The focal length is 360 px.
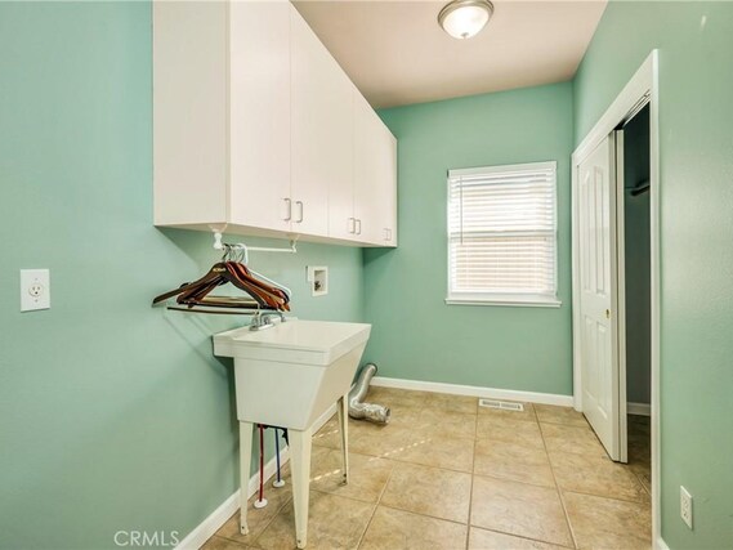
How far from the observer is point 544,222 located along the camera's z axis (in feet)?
10.3

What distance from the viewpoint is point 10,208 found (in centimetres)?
92

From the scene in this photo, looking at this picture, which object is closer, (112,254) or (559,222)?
(112,254)

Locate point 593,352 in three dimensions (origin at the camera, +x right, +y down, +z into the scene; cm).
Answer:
(160, 55, 265)

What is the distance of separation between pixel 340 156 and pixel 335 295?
1175mm

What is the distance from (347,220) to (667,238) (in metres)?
1.55

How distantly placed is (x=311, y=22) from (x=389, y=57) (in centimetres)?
65

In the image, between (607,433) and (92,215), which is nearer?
(92,215)

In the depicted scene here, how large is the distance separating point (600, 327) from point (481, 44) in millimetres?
2085

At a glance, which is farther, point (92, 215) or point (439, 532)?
point (439, 532)

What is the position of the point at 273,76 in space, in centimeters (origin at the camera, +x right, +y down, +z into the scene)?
(-38, -81, 145)

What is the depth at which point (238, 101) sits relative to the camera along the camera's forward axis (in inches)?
48.8

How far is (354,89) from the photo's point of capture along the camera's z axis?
7.95 feet

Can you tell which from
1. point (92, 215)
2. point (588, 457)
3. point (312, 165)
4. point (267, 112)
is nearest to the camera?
point (92, 215)

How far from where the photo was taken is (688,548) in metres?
1.36

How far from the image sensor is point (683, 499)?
1.39 metres

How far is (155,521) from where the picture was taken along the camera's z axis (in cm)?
134

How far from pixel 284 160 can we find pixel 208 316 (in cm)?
77

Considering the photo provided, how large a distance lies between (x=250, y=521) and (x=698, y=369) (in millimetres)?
1948

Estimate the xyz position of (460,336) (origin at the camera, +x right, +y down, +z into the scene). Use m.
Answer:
(0.86, 0.57, 3.36)

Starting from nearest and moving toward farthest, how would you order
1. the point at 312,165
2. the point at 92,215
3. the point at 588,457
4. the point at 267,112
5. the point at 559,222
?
the point at 92,215 → the point at 267,112 → the point at 312,165 → the point at 588,457 → the point at 559,222

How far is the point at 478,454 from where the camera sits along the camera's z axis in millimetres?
2338

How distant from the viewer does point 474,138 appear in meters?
3.28
